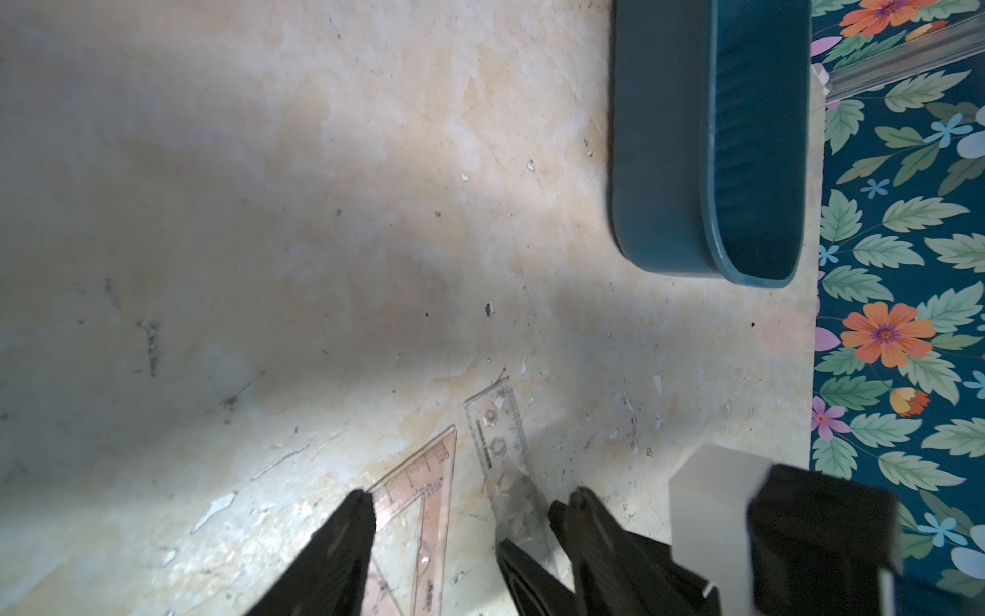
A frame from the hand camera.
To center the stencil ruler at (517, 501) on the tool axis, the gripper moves 2.3 centimeters right and 8.9 centimeters down.
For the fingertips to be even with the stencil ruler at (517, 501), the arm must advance 6.5 centimeters.
